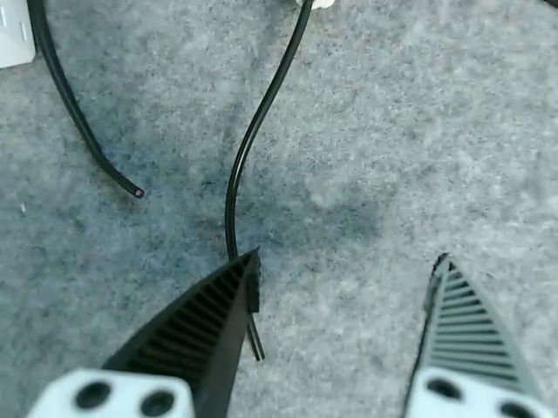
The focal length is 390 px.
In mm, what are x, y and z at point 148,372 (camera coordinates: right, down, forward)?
(-27, 35, 83)

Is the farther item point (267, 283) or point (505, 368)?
point (267, 283)

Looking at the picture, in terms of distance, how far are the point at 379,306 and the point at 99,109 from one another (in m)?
0.197

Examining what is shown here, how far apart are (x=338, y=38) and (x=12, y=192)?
21.6 cm

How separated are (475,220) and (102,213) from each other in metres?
0.193

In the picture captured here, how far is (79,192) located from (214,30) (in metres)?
0.122

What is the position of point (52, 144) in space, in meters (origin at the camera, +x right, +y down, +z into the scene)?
(-0.141, -0.039, 0.246)

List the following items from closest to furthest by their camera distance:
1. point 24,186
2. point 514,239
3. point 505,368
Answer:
point 505,368, point 514,239, point 24,186

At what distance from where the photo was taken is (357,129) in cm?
19.5

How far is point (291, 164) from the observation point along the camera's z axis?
20.1 centimetres

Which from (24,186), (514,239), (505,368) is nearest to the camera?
(505,368)

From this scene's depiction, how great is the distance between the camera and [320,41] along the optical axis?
20.6 centimetres

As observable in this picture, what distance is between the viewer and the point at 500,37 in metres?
0.175

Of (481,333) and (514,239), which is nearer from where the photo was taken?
(481,333)

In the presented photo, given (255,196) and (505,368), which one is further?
(255,196)

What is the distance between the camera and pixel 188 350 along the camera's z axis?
9.1 centimetres

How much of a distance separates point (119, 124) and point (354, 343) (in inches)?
7.05

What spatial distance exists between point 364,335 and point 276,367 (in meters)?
0.045

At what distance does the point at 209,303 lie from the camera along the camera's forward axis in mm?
107

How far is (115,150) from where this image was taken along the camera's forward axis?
0.231m

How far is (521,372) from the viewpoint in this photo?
79 millimetres

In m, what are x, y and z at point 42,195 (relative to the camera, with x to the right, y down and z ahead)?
(-0.143, -0.007, 0.239)

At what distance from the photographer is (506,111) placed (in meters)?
0.175
